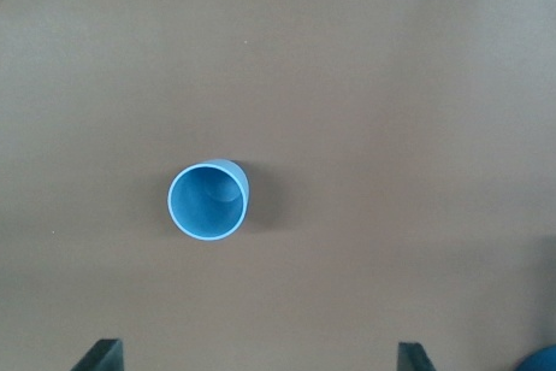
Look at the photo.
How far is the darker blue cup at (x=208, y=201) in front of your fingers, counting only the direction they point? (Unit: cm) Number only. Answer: 39.5
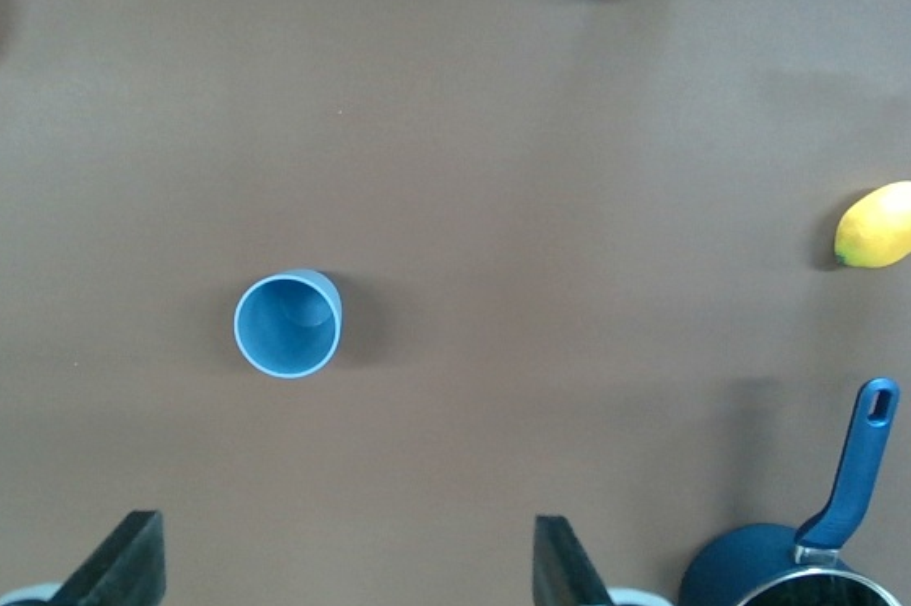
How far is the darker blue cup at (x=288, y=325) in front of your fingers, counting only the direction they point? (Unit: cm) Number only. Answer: 40.0
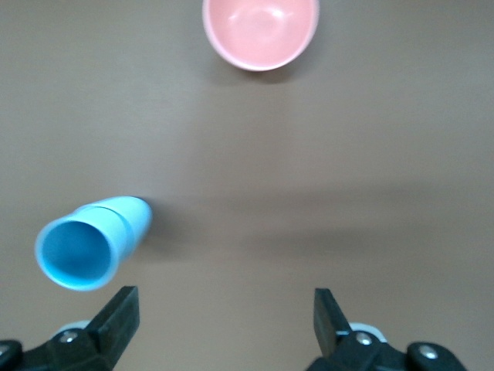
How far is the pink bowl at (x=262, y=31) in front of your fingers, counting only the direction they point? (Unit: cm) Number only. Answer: 26.6
